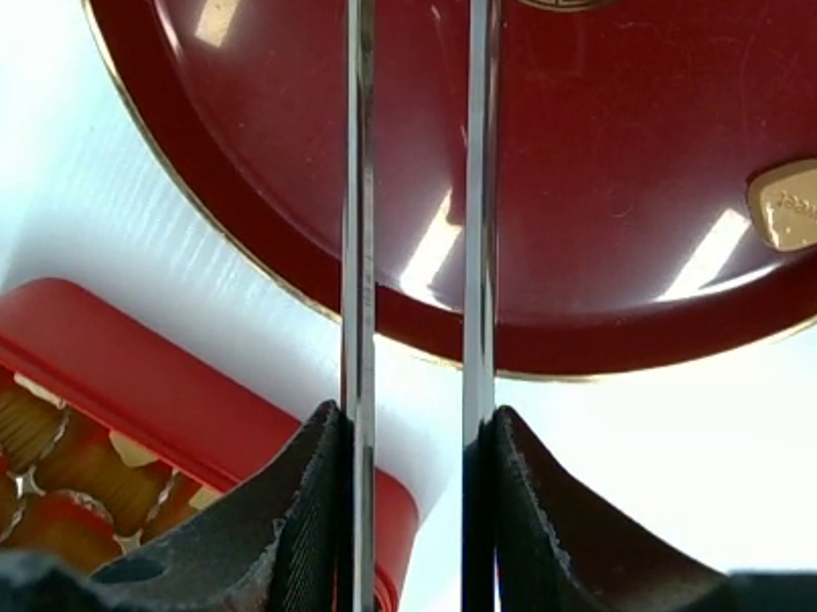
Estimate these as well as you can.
Where would you grab the glossy round-cornered red lid at pixel 710,35, its left or right side, to pull it in toward the middle of the image?

left

After a pan to centre the glossy round-cornered red lid at pixel 710,35 that goes twice as far as needed, on which side of centre does the glossy round-cornered red lid at pixel 710,35 end up, left or right?

left

